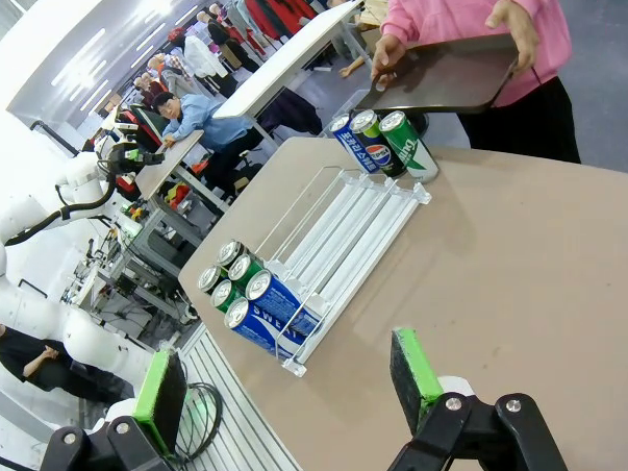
the point at (470, 415) camera depth	0.09 m
the point at (142, 312) camera depth	3.52 m
the point at (182, 106) distance from viewpoint	2.81 m
range the point at (470, 415) to the point at (11, 391)	4.00 m
estimated depth of the point at (11, 391)	2.48 m
further back: the point at (140, 42) or the point at (259, 382)	The point at (140, 42)
